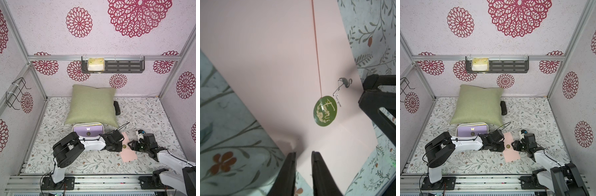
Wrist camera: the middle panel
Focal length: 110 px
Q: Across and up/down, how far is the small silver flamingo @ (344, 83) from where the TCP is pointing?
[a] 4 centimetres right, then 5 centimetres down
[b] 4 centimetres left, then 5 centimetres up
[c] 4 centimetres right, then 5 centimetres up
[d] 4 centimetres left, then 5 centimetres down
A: c
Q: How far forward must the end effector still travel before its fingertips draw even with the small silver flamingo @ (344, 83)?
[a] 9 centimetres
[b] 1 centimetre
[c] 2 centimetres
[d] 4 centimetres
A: d
